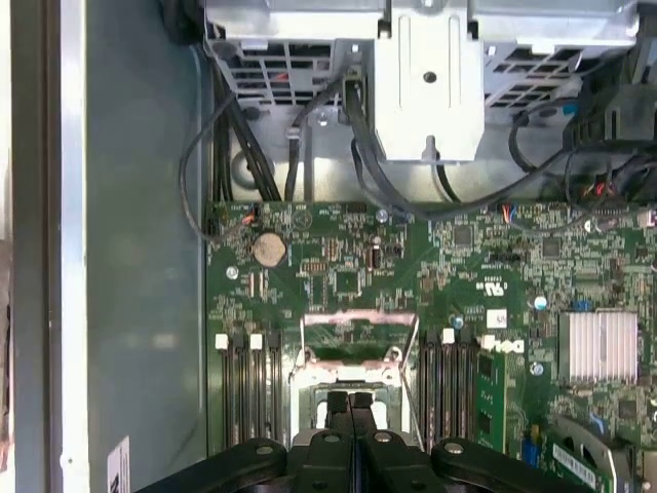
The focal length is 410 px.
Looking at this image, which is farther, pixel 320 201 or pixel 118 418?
pixel 320 201

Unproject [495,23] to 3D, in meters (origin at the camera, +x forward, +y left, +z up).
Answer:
(0.178, -0.075, 0.101)

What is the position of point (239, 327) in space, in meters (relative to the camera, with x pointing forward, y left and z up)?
(0.256, 0.054, -0.048)

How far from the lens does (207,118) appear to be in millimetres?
252

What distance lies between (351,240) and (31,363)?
7.17 inches

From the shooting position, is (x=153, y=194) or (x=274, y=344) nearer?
(x=153, y=194)

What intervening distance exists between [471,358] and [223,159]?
0.20 metres

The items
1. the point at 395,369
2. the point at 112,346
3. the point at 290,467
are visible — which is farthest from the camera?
the point at 395,369

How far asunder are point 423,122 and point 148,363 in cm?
15.8

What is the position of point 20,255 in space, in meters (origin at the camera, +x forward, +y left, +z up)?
(0.105, 0.080, -0.001)

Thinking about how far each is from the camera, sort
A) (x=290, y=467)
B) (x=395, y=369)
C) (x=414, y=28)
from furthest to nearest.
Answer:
(x=395, y=369) > (x=414, y=28) > (x=290, y=467)

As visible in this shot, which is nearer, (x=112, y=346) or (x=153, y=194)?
(x=112, y=346)

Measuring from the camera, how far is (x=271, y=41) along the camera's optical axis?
7.05 inches

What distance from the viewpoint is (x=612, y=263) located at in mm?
261

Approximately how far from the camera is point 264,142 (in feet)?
0.89

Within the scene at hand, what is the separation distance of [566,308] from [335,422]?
0.655ft

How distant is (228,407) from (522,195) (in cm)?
23.6

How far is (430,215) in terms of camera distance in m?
0.24

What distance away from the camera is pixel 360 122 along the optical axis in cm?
18.6

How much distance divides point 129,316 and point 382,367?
154 mm

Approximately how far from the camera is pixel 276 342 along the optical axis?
0.24 m

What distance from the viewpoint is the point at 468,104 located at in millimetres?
176

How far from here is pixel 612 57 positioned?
0.622 ft
